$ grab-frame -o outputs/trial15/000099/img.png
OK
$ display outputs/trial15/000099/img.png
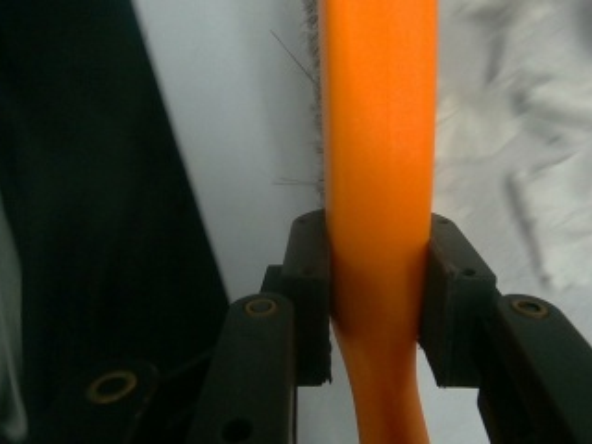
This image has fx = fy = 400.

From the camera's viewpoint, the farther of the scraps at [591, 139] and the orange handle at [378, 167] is the scraps.
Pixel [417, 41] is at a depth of 8 cm.
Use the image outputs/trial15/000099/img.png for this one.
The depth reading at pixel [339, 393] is 17 cm.
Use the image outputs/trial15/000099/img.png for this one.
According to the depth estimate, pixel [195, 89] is 18 cm from the camera.
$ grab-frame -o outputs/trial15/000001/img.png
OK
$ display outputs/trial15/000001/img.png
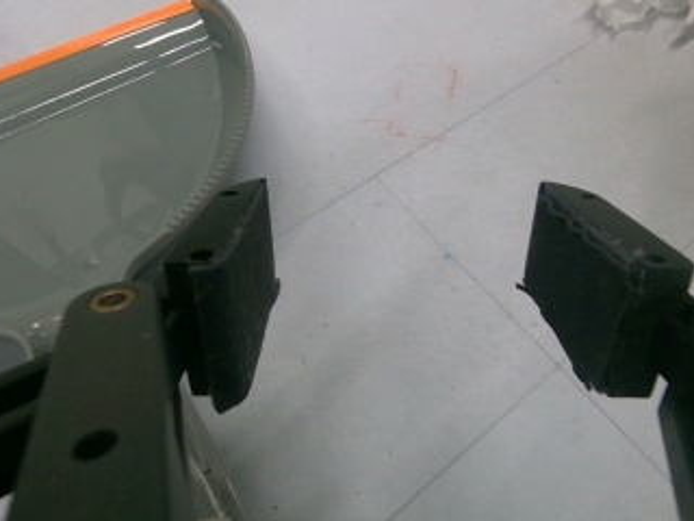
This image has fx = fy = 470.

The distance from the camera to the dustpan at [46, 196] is 18 cm.
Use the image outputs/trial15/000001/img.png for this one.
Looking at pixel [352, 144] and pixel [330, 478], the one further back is pixel [352, 144].
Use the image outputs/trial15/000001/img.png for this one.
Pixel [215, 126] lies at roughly 19 cm from the camera.
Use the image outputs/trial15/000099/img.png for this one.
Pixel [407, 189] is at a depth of 8 cm.
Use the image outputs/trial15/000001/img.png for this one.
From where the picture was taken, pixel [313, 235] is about 17 cm away.
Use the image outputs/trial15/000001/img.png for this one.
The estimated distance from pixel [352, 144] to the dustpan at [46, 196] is 12 cm.
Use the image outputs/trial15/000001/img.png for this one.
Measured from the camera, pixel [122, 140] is 19 cm away.
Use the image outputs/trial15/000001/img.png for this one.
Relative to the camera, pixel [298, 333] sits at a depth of 15 cm.
